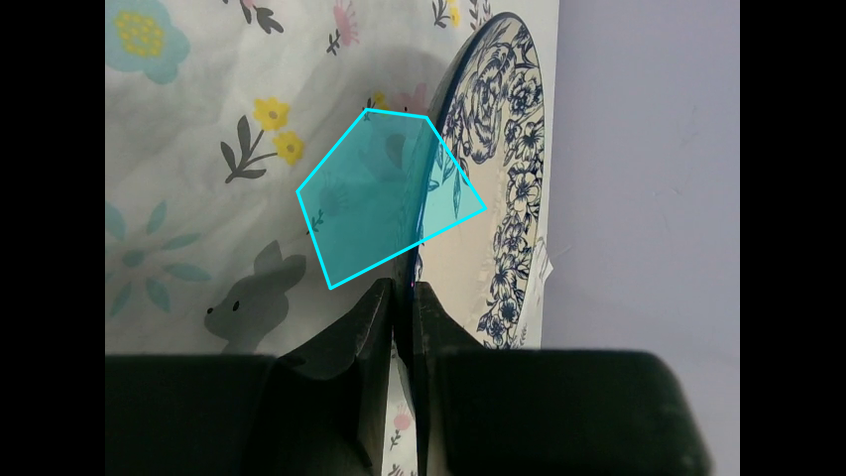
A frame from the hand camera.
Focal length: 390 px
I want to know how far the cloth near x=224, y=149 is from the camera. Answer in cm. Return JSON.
{"result_cm": 13.7}
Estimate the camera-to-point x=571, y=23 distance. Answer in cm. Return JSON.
{"result_cm": 50.3}
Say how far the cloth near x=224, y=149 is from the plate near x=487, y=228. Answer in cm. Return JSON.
{"result_cm": 16.0}
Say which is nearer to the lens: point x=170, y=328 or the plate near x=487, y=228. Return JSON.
{"result": "point x=170, y=328"}
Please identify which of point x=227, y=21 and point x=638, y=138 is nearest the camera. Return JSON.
{"result": "point x=227, y=21"}
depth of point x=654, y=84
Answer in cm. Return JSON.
{"result_cm": 46.8}
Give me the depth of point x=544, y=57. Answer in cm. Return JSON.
{"result_cm": 42.5}
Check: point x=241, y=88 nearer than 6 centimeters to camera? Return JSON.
{"result": false}
